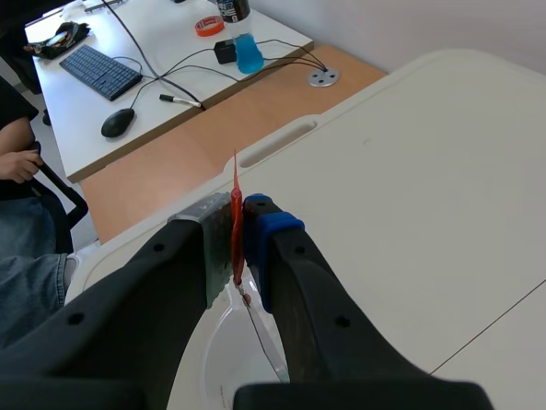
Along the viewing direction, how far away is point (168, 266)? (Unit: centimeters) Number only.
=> 8
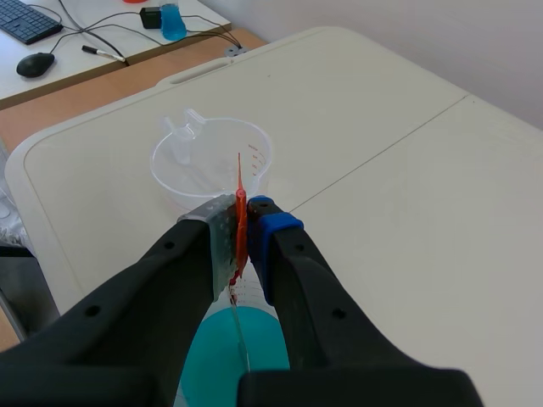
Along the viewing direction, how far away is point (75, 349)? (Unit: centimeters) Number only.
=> 5
